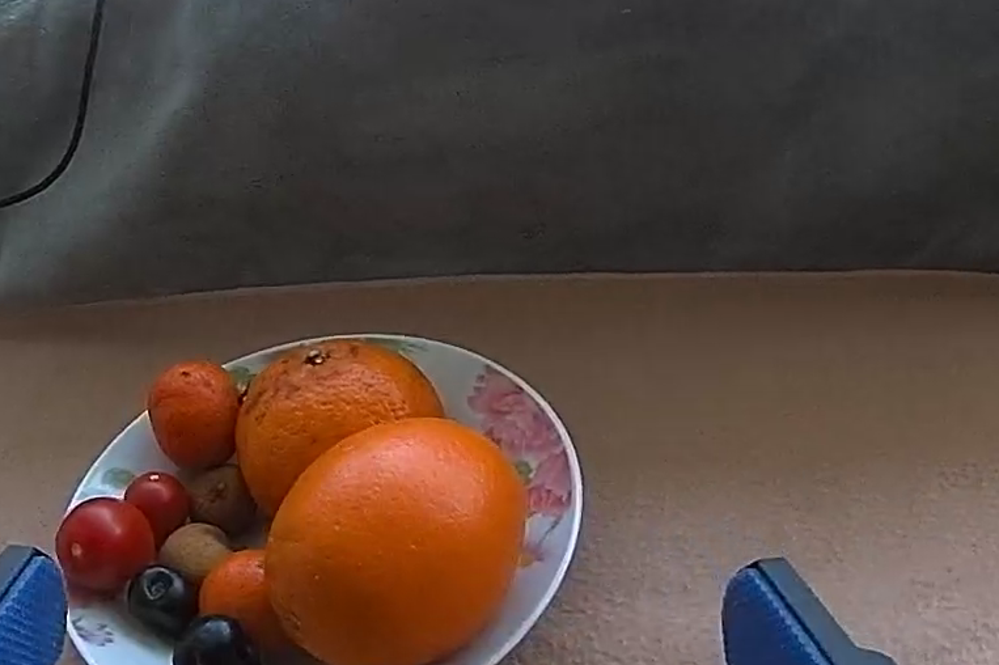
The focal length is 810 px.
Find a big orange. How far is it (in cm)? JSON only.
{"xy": [398, 547], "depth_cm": 18.7}
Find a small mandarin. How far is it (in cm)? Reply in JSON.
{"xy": [195, 413], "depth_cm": 28.0}
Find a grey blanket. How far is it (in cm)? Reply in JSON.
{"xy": [516, 96], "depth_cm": 31.7}
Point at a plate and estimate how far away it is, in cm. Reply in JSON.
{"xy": [549, 482], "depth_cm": 25.4}
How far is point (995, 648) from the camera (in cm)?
18.2
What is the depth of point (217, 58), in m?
0.325
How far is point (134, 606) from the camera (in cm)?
23.5
